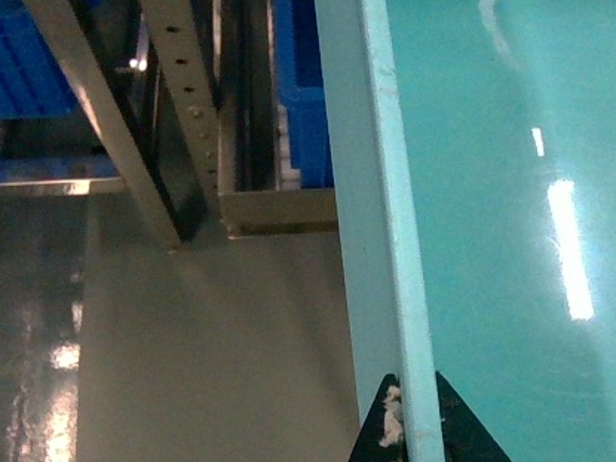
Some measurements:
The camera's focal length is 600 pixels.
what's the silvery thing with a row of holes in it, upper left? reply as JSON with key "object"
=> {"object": "metal rack or shelf frame"}
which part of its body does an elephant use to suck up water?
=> its trunk
What's the distance to the light turquoise rectangular plastic tub located at [582, 189] from the camera position (millimetres)? Answer in a sentence.
=> Judging by eye, the light turquoise rectangular plastic tub located at [582, 189] is 199 mm from the camera.
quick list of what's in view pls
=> turquoise plastic tub, metal rack, blue crates, shiny floor, black gripper tip
What's the z-distance of pixel [560, 332] from the camera (millimetres)? Answer in a sentence.
=> The distance between the lens and pixel [560, 332] is 179 mm.
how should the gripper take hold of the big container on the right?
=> Pinch it squarely over the rim of the wall and lift slowly, keeping it level so it doesn't tip.
How far away from the viewer does pixel [20, 291] sit (millimetres)? Answer in a sentence.
=> From where the picture was taken, pixel [20, 291] is about 1022 mm away.
